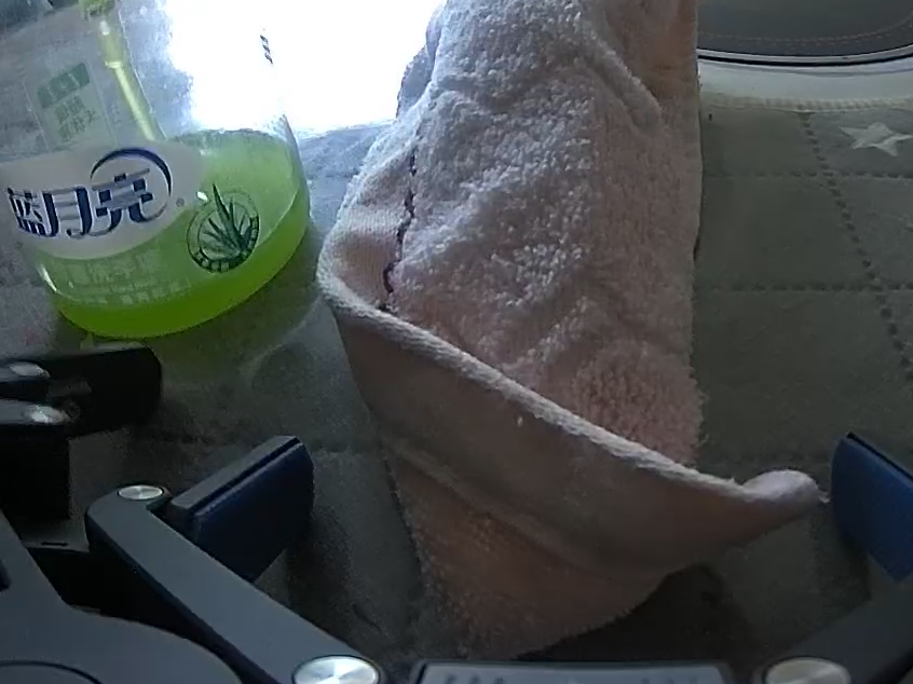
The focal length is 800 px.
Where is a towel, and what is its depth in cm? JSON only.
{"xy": [559, 194], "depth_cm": 15.3}
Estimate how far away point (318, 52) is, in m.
0.339
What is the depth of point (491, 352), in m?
0.136
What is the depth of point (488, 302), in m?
0.143
